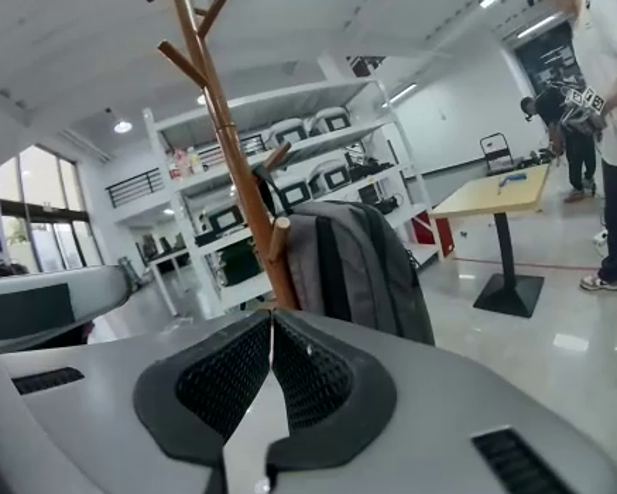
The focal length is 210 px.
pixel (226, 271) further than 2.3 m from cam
No.

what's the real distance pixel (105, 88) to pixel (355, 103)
2.65 m.

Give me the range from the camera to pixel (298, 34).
1.77 m.

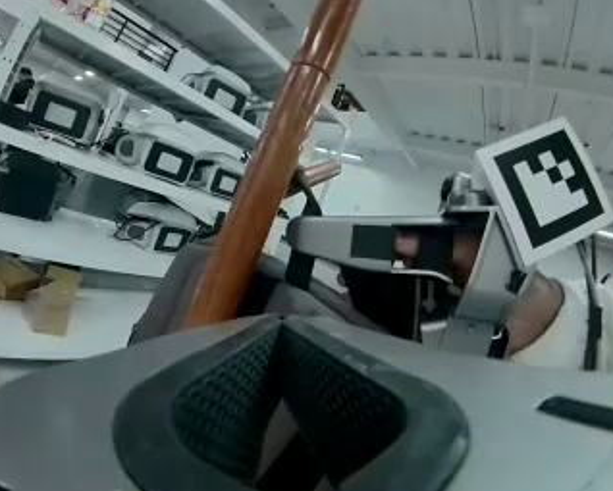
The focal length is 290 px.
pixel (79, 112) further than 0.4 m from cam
Yes.

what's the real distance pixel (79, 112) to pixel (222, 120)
0.66 m.

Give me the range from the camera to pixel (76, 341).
1.11 m.

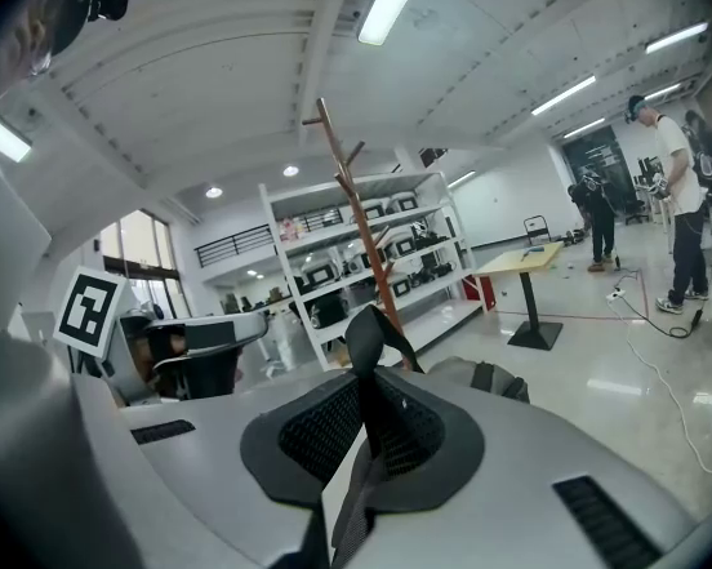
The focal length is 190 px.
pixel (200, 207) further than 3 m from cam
Yes.

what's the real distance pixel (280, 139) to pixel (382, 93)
1.34 m.

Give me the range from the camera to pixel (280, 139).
1.93 m.

